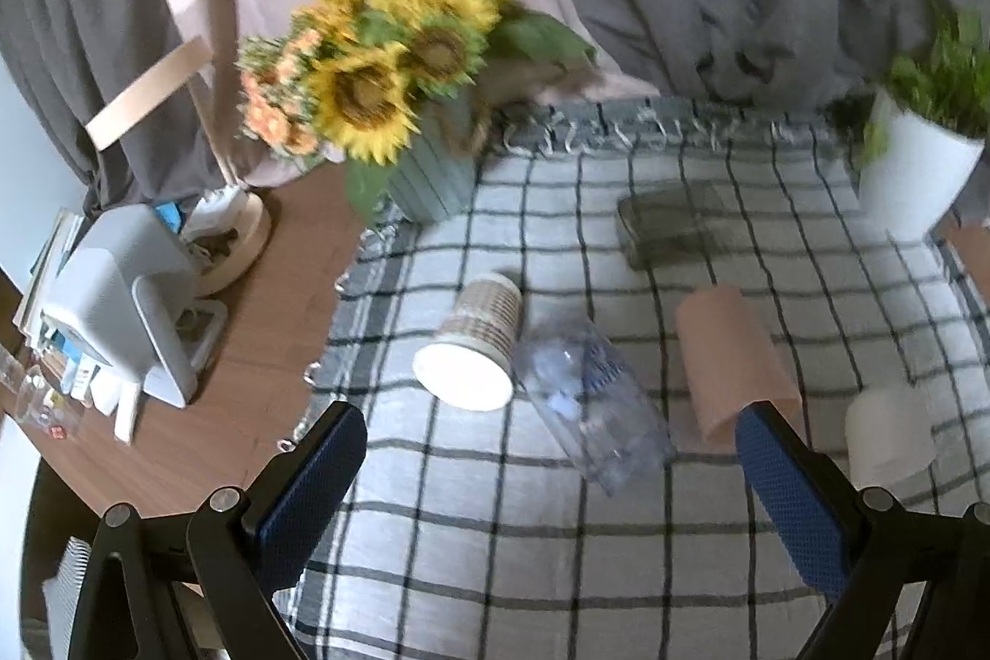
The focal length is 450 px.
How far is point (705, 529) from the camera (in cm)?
26.0
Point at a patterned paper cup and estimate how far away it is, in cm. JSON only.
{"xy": [472, 343], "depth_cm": 30.1}
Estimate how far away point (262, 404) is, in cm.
36.0
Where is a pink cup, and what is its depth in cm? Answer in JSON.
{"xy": [731, 357], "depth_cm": 27.7}
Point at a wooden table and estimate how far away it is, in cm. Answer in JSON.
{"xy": [240, 365], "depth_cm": 39.3}
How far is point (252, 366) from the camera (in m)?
0.391
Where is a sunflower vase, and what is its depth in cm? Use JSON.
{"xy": [402, 123], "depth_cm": 30.4}
